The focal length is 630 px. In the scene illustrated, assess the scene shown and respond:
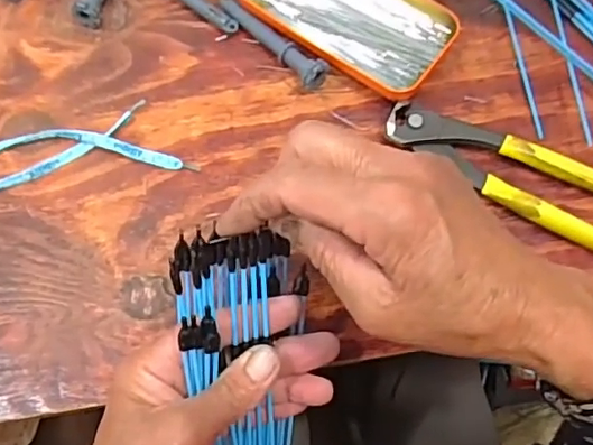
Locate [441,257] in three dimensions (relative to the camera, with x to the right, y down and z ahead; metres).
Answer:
(0.055, 0.013, 0.244)

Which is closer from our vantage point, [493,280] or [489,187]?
[493,280]

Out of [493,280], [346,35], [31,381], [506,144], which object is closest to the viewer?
[493,280]

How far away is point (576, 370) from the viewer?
0.251 m

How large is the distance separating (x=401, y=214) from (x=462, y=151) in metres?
0.183

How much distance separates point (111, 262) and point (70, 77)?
0.455 ft

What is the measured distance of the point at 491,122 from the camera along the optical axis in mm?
424

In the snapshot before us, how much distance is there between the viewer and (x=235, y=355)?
321 millimetres

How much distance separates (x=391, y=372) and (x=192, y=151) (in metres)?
0.334

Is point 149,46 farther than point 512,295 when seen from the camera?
Yes

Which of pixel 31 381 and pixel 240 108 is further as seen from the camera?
pixel 240 108

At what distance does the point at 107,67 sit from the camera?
0.434 m

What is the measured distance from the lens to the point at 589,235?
383 millimetres

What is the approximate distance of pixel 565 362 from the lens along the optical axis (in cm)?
25.1

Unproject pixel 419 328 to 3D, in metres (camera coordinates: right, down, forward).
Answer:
(0.049, 0.043, 0.254)

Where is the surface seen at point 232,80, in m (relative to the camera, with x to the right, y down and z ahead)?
(-0.044, -0.097, 0.431)

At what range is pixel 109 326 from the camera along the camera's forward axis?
1.224 ft

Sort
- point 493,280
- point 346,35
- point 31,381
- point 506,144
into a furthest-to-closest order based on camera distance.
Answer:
point 346,35, point 506,144, point 31,381, point 493,280

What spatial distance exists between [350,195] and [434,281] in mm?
46

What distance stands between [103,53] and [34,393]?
0.757ft

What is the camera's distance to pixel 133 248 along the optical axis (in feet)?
1.273

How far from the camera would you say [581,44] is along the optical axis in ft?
1.443

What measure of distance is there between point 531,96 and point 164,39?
0.835 ft
